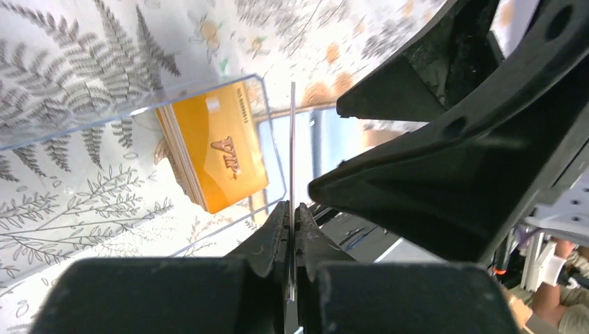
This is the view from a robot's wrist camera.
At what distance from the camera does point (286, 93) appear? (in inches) about 11.3 inches
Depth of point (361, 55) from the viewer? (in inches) about 13.2 inches
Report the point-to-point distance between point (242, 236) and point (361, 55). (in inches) about 9.3 inches
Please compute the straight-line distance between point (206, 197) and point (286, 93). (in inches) about 5.1 inches
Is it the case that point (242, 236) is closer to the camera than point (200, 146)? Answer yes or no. no
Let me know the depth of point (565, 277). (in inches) about 44.9 inches
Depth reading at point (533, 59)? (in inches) about 3.1 inches
